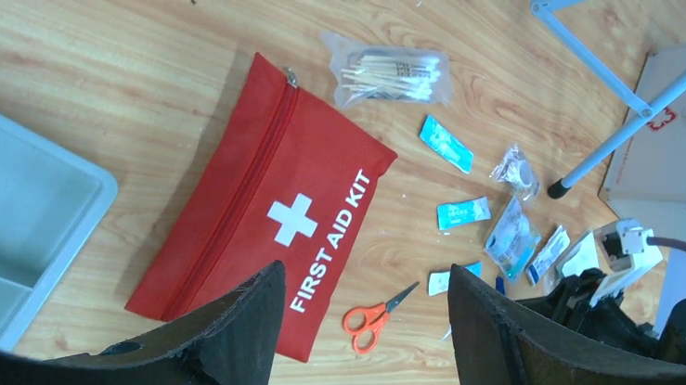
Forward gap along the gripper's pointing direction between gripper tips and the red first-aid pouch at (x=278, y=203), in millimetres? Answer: Around 100 millimetres to go.
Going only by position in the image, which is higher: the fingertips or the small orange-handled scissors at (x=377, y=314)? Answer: In the image, the fingertips appear higher than the small orange-handled scissors at (x=377, y=314).
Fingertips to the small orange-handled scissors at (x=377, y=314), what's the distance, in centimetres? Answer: About 24 centimetres from the small orange-handled scissors at (x=377, y=314).
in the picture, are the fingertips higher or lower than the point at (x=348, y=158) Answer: The fingertips are lower in the picture.
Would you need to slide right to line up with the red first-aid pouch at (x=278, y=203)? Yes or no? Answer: no
